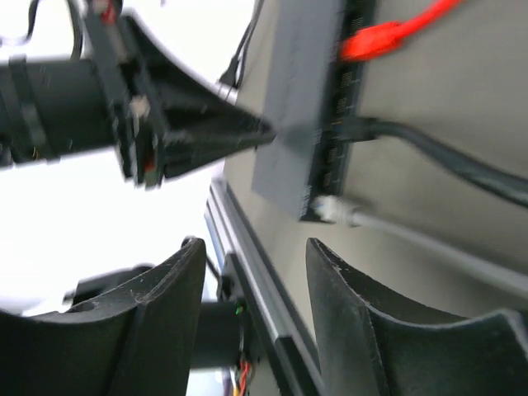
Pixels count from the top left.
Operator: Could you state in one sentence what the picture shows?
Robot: The picture shows a robot workspace in which coloured cables meet a dark, box-like device, with black gripper parts in view.
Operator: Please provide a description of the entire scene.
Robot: A dark, box-like device rests on a beige surface, with red, black and pale grey cables running to one of its sides. Black mechanical parts, apparently belonging to another robot, extend in from the left against a bright white background. Two dark gripper fingers are visible along the bottom edge.
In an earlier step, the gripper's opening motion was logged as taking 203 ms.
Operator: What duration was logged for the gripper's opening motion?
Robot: The logged duration was 203 ms.
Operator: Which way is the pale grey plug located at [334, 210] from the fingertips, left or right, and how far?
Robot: With respect to the gripper tips, the lateral displacement of the pale grey plug located at [334, 210] is 0.042 metres right.
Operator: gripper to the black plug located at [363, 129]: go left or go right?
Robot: To bring the tool in line with the black plug located at [363, 129], nudge it right.
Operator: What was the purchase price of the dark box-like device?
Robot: The photo cannot show its price.
